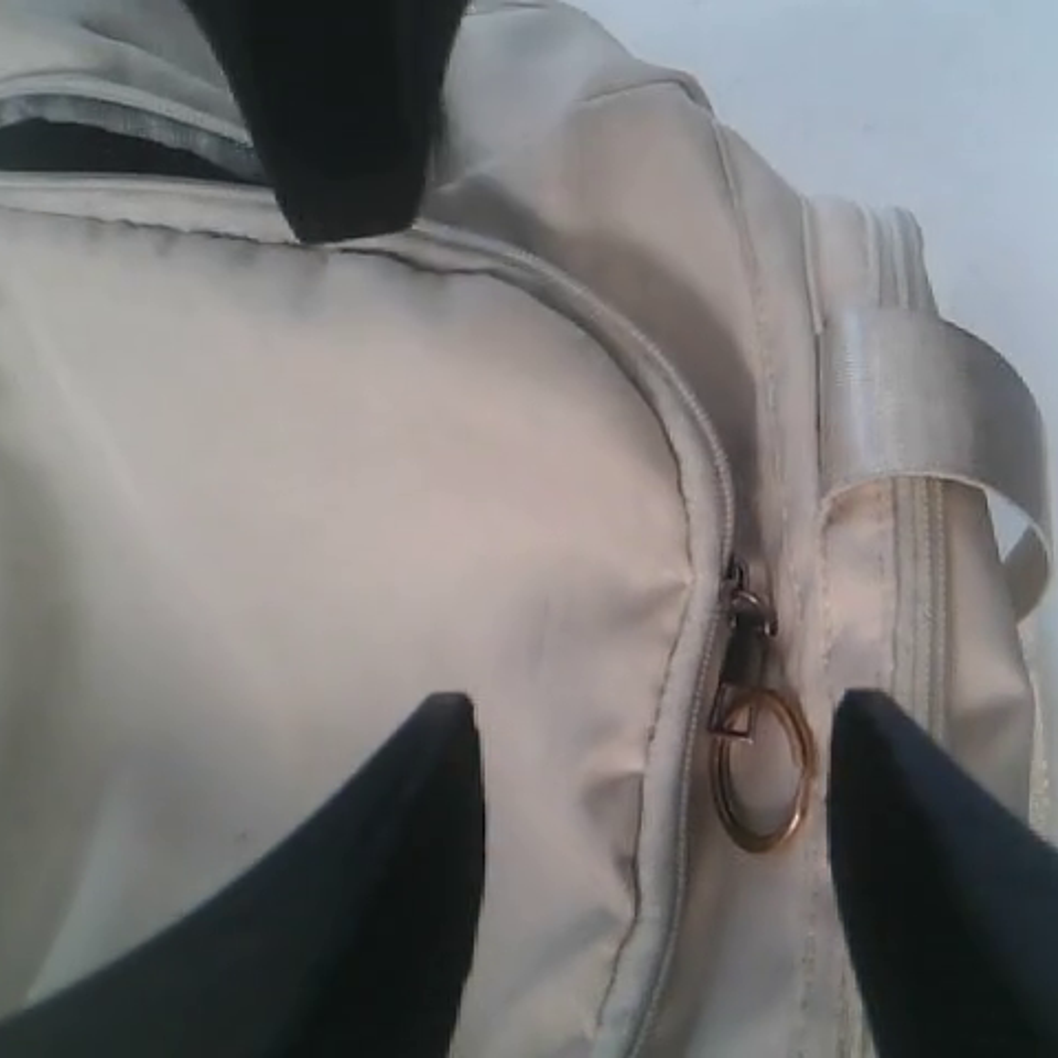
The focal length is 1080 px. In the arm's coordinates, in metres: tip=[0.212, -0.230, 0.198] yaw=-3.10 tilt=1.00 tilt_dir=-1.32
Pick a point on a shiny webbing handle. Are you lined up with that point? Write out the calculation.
Shiny webbing handle: at (931, 400)
Going straight down, the gripper lands at: (880, 1033)
Gap right in the picture ≈ 0.038 m
Gap up in the picture ≈ 0.087 m
Picture right, in the arm's axes = (cos(yaw), sin(yaw)) = (cos(-3.10), sin(-3.10)) = (-0.999, -0.042)
Picture up, in the arm's axes = (-sin(yaw), cos(yaw)) = (0.042, -0.999)
Move = gap right · picture right + gap up · picture up = 0.038 · (-0.999, -0.042) + 0.087 · (0.042, -0.999) = (-0.034, -0.089) m
Goal = tip + move = (0.212, -0.230) + (-0.034, -0.089) = (0.178, -0.319) m
Distance to move = √((-0.034)² + (-0.089)²) = 0.095 m
Lined up (within 0.02 m)? 0.095 ≥ 0.02, so no
